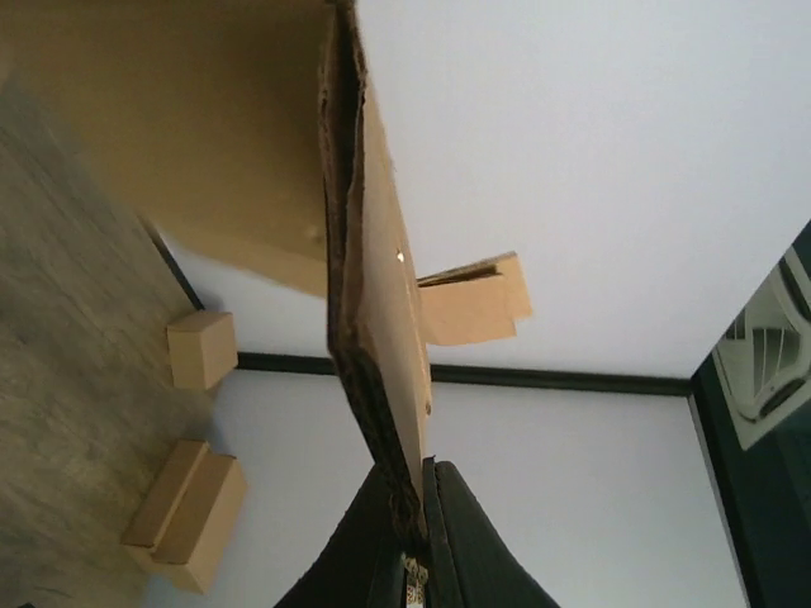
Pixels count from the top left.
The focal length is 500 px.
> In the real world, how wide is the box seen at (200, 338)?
~11.6 cm.
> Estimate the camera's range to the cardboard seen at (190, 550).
~71.0 cm.
